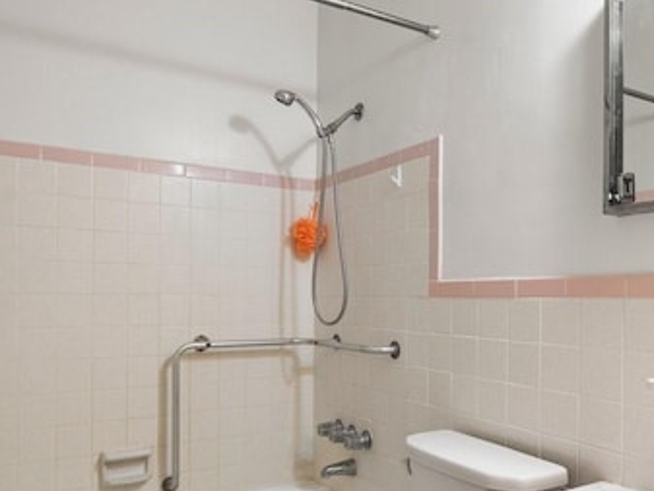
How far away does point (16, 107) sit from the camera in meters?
1.98

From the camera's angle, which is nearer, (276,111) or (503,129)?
(503,129)

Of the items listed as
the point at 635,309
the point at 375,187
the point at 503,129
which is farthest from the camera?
the point at 375,187

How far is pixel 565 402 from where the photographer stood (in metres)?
1.23

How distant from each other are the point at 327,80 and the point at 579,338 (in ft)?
5.25

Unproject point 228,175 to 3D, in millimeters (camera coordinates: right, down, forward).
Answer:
(-381, -266, 2280)

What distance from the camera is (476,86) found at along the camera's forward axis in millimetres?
1597

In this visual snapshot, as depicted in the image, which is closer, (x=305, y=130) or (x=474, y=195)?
(x=474, y=195)

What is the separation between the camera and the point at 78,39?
2082 mm

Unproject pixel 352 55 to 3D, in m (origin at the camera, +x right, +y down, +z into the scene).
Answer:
(0.11, -0.73, 2.24)

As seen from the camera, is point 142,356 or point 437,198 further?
point 142,356

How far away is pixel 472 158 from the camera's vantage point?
62.7 inches

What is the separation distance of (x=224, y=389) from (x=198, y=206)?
72cm

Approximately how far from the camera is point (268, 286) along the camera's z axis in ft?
7.64

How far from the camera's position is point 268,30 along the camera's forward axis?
7.92 ft

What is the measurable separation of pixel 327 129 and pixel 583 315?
129cm

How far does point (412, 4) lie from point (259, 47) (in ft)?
2.40

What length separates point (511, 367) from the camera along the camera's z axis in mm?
1384

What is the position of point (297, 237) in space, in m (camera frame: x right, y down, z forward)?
(-0.11, -0.02, 2.32)

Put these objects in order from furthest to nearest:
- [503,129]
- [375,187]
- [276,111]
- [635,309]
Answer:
[276,111], [375,187], [503,129], [635,309]

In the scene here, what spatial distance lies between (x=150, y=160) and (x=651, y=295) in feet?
5.69

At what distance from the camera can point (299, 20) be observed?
2.48 meters

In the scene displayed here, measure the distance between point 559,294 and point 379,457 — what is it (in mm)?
944
